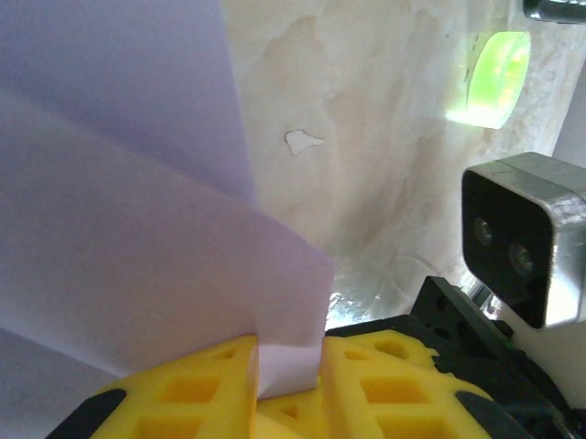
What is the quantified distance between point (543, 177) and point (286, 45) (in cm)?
7.9

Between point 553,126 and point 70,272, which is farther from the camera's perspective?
point 553,126

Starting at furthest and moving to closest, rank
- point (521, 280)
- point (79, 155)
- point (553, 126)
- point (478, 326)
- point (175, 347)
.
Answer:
point (553, 126) → point (478, 326) → point (521, 280) → point (175, 347) → point (79, 155)

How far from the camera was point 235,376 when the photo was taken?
6.9cm

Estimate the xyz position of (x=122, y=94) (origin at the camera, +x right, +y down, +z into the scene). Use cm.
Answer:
(-2.9, -2.3, 6.3)

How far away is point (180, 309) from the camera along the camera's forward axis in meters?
0.081

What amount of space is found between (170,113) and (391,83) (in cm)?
8.4

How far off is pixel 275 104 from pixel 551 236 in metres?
0.077

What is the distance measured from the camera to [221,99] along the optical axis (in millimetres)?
78

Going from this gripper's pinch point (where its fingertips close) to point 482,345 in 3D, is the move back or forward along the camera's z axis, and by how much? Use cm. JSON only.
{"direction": "forward", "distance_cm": 3.2}

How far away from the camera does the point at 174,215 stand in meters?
0.075

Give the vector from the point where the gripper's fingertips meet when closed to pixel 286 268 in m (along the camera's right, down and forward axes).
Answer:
(-0.001, -0.022, 0.001)

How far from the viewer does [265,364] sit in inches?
4.01

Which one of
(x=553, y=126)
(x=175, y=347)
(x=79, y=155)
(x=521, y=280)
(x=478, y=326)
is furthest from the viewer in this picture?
(x=553, y=126)

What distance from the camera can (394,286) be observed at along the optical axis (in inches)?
7.55

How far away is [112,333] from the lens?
74mm

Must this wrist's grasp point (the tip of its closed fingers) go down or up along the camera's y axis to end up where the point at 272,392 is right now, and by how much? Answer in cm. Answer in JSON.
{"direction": "down", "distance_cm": 1.9}

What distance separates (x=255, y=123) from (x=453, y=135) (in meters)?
0.134

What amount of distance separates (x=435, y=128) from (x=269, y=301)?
0.118 m

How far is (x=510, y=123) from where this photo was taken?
0.250 meters

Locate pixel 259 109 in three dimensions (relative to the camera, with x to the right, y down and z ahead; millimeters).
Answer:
(-7, -27, 86)

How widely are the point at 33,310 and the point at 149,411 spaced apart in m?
0.028

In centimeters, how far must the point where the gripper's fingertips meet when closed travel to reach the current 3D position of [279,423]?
2.9

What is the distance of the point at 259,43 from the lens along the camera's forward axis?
80 millimetres

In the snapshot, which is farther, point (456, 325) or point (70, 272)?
point (456, 325)

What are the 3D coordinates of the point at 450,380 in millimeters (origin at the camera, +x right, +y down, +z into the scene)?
(31, 30, 67)

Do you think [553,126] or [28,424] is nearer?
[28,424]
